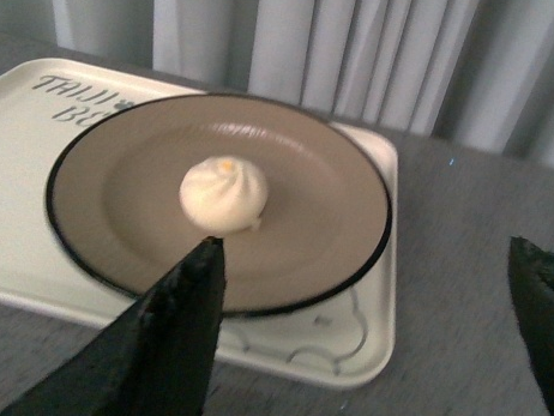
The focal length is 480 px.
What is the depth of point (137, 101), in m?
0.492
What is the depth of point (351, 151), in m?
0.392
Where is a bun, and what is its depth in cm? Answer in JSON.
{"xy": [224, 192], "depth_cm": 30.9}
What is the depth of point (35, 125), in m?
0.436
